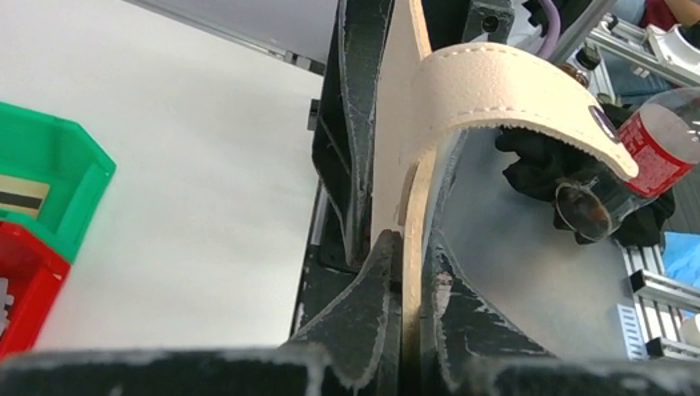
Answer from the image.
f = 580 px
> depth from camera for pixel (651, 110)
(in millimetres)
Around 712 mm.
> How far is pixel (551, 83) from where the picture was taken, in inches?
4.3 in from the camera.
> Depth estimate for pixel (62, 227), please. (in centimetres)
Maybe 55.6 cm.
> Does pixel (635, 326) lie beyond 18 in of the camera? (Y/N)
Y
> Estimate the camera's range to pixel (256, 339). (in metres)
It's roughly 0.608 m from the lens.
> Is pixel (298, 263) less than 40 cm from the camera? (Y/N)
N
